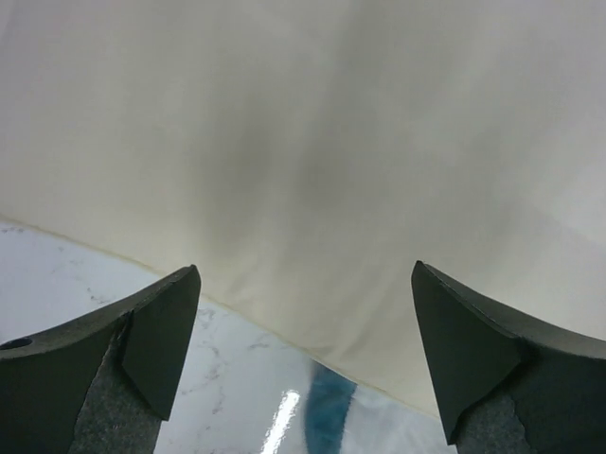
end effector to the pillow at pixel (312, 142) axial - 12.5 cm
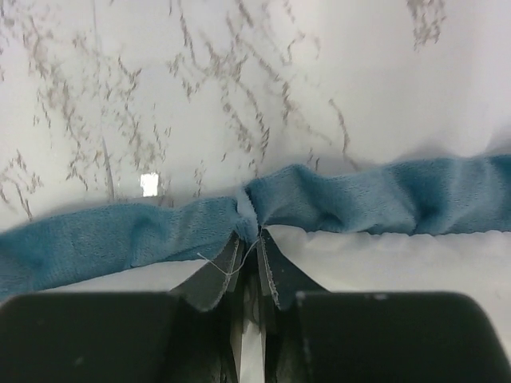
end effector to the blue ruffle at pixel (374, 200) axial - 1.0 cm
